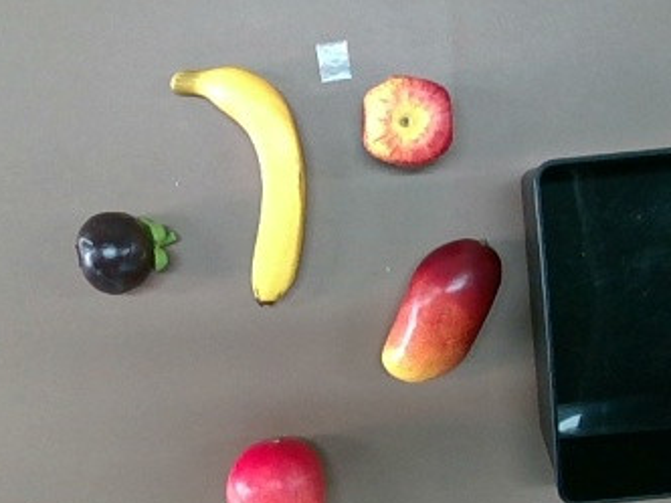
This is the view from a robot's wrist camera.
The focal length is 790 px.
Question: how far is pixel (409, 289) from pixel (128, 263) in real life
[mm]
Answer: Around 209 millimeters, point to point.

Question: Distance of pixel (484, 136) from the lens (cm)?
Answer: That's 60.7 centimeters.

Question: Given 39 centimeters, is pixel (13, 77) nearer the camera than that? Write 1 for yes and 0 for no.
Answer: 0

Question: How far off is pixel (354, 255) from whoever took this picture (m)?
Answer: The camera is 0.624 meters from pixel (354, 255).

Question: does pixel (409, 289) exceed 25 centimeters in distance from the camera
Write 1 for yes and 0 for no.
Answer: 1

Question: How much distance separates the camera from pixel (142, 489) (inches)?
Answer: Roughly 25.9 inches.

